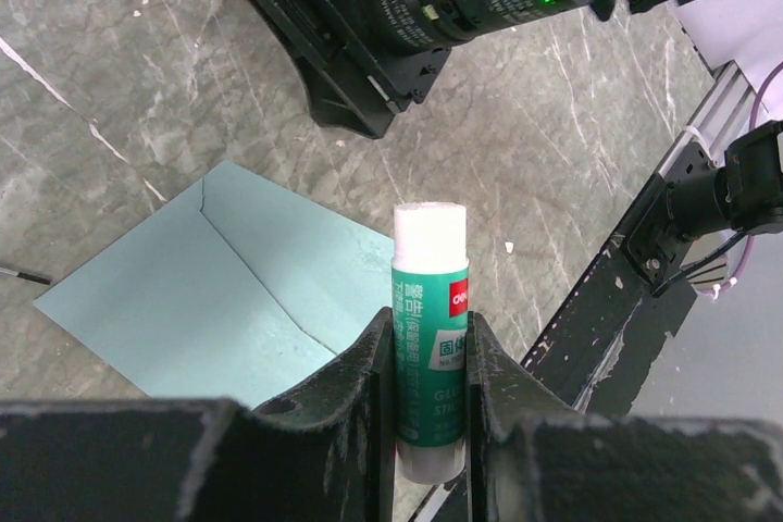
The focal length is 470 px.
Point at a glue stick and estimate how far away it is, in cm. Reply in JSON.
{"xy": [430, 223], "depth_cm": 10.9}
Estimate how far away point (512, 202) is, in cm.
41.5
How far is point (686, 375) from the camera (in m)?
0.48
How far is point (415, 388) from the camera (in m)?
0.12
